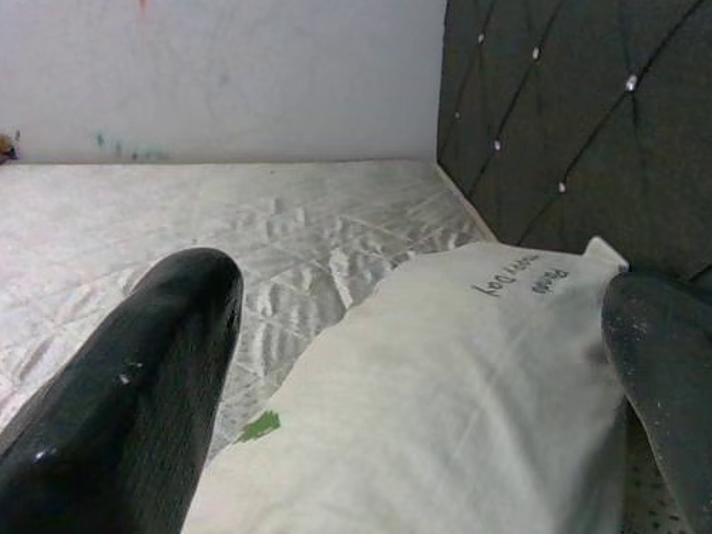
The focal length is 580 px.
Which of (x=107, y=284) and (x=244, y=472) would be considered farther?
(x=107, y=284)

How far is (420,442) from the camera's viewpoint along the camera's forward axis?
412 millimetres

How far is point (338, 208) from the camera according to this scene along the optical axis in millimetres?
1209

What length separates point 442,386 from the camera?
45.6 cm

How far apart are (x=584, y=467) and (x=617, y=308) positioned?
363 millimetres

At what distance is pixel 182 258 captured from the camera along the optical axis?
0.309 feet

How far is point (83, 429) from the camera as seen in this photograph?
6.1 centimetres

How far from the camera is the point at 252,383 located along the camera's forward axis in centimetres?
72.0

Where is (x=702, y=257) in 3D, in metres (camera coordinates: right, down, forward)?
(0.343, -0.010, 0.549)

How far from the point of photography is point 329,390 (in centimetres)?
47.7

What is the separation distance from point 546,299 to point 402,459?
26.0 centimetres

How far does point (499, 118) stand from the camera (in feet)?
3.461

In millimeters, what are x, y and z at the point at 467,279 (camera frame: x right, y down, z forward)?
(120, 14, 615)

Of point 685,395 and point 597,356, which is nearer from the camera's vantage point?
point 685,395

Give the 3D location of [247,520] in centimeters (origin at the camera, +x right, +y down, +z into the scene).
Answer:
(-7.3, 17.1, 39.8)

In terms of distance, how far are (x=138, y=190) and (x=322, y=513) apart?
1070 mm

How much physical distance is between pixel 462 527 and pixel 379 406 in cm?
11.3

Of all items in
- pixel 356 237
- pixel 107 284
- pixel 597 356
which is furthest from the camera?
pixel 356 237

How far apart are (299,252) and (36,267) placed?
0.429 metres

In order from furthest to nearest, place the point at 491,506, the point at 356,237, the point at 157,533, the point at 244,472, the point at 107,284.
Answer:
the point at 356,237
the point at 107,284
the point at 244,472
the point at 491,506
the point at 157,533

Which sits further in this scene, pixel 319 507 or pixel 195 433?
pixel 319 507

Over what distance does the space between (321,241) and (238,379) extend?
400mm

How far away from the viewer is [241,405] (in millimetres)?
687
